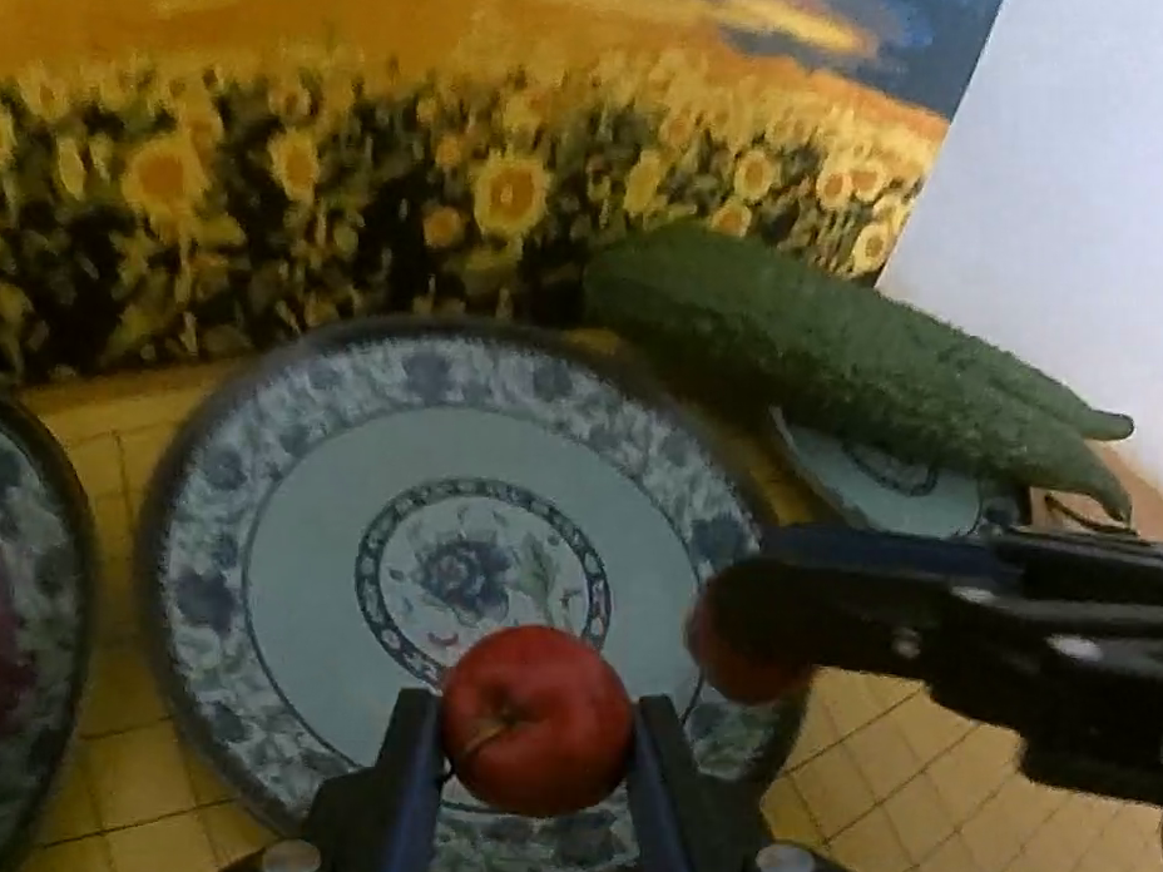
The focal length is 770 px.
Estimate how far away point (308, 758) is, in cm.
15.5
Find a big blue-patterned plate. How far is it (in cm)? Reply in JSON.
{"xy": [307, 568], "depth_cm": 18.8}
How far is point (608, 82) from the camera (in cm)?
21.9
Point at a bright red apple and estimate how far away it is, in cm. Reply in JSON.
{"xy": [535, 721], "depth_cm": 10.8}
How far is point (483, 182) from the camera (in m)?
0.230
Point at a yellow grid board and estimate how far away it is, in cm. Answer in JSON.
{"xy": [911, 868], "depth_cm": 18.2}
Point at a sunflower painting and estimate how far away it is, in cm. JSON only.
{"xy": [257, 41], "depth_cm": 16.6}
